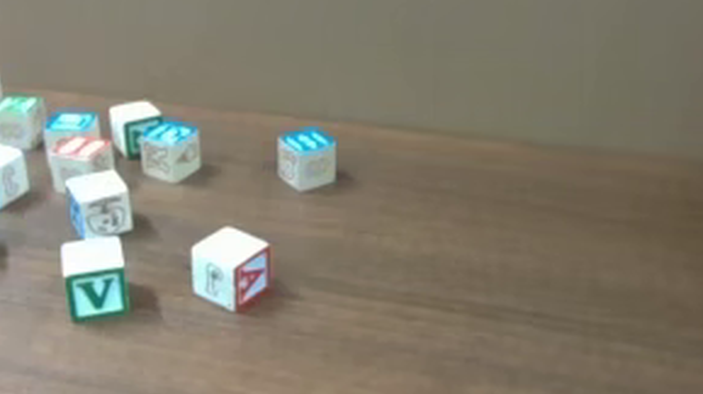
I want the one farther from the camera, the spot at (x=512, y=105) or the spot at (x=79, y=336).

the spot at (x=512, y=105)

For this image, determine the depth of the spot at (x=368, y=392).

roughly 36.6 cm

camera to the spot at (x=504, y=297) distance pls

roughly 43.0 cm

